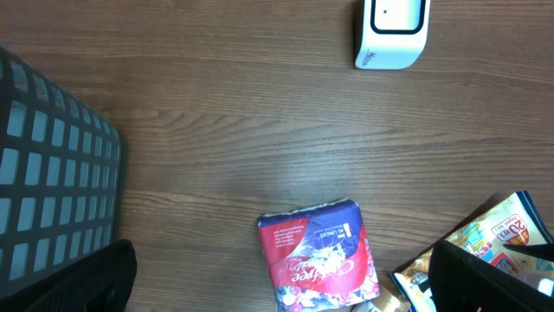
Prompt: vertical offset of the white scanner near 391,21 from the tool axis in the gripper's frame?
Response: up by 0.070 m

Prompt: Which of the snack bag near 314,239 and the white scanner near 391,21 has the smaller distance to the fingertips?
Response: snack bag

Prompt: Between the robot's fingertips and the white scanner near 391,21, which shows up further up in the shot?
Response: the white scanner near 391,21

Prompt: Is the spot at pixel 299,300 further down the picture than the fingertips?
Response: yes

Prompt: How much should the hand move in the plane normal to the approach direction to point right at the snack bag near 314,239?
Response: right by 0.046 m and down by 0.175 m

